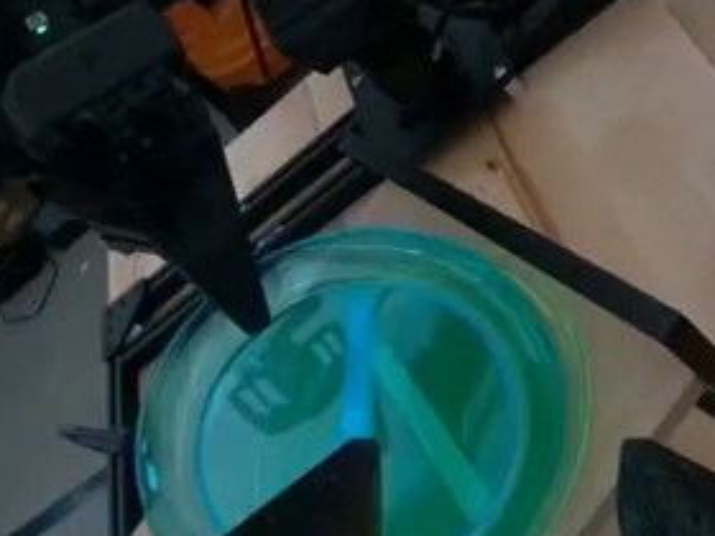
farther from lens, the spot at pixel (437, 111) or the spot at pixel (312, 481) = The spot at pixel (437, 111)
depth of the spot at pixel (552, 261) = 27.9 centimetres
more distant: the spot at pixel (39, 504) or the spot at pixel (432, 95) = The spot at pixel (39, 504)
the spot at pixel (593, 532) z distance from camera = 26.2 centimetres
